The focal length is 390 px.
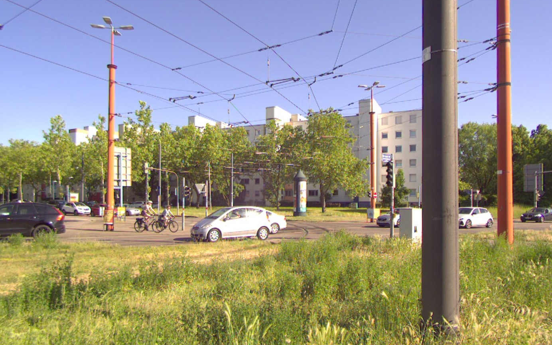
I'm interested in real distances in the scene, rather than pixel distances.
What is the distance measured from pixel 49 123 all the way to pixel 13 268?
195 feet

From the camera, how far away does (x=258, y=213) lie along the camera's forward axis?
1873 cm

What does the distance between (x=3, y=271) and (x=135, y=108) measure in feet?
149

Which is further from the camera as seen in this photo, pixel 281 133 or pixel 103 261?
pixel 281 133

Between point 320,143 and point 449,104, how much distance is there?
195 feet

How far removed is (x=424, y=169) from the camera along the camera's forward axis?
3677mm

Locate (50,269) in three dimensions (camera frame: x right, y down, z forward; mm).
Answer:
(-4708, 1929, 7834)

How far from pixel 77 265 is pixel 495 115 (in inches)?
524

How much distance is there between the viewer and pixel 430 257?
358 centimetres

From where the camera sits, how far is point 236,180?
261 feet

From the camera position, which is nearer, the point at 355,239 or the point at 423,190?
the point at 423,190

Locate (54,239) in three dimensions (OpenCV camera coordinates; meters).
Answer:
(-7.55, 2.19, 12.91)

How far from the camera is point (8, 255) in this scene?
10.1 metres

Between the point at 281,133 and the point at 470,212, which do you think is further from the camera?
the point at 281,133

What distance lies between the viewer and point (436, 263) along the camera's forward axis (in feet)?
11.7

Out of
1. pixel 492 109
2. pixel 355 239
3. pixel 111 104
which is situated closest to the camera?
pixel 492 109

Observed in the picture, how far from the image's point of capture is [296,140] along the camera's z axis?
61440mm

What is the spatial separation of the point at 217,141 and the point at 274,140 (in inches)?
346

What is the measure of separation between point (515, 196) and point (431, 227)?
74604 millimetres

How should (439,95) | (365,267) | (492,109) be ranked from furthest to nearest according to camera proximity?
1. (492,109)
2. (365,267)
3. (439,95)

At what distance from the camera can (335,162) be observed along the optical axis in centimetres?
5666

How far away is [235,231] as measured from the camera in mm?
18018

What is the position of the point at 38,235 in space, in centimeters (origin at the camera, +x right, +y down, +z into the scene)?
(-763, 192, 1213)
